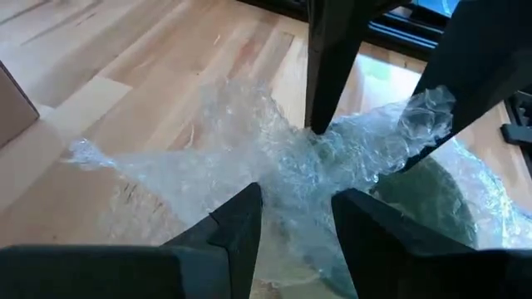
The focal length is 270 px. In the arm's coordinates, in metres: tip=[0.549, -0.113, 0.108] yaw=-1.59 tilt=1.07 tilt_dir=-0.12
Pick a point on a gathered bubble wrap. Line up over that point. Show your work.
Gathered bubble wrap: pixel (296, 187)
Spot straight below the gripper: (288, 209)
Error right in the image ≈ 0.003 m
Error up in the image ≈ 0.009 m
Image right, in the arm's axes = (cos(yaw), sin(yaw)) = (cos(-1.59), sin(-1.59)) = (-0.019, -1.000)
Image up, in the arm's axes = (-sin(yaw), cos(yaw)) = (1.000, -0.019)
Move = error right * image right + error up * image up = 0.003 * (-0.019, -1.000) + 0.009 * (1.000, -0.019) = (0.009, -0.003) m
New position = tip + move = (0.549, -0.113) + (0.009, -0.003) = (0.558, -0.116) m
Distance to move = sqrt(0.009^2 + (-0.003)^2) = 0.009 m
Lined up before the move (within 0.02 m)? 0.009 < 0.02, so yes
